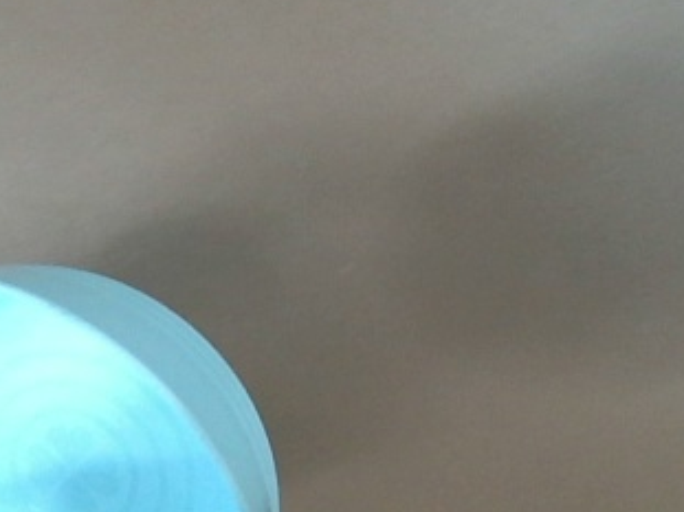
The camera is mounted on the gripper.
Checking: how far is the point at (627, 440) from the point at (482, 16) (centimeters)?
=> 17.1
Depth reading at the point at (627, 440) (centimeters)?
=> 33.2
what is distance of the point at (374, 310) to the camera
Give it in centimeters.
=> 33.9
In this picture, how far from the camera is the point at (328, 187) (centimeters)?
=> 33.1
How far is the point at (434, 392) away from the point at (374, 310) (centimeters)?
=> 4.1
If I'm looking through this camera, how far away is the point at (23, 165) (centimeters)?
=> 35.2
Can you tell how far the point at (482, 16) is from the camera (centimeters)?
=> 30.7
